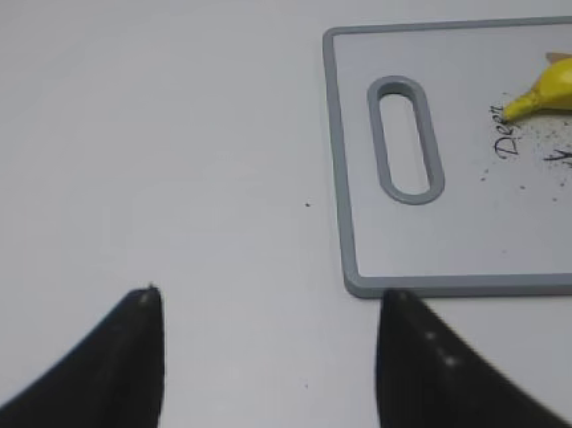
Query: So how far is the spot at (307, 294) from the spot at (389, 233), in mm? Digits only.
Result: 62
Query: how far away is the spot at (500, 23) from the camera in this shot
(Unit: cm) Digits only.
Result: 49.5
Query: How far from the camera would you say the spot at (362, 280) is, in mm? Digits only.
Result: 372
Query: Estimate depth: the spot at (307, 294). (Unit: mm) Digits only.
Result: 374
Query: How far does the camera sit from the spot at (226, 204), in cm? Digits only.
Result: 41.1
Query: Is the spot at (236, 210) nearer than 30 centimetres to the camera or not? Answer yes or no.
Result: no
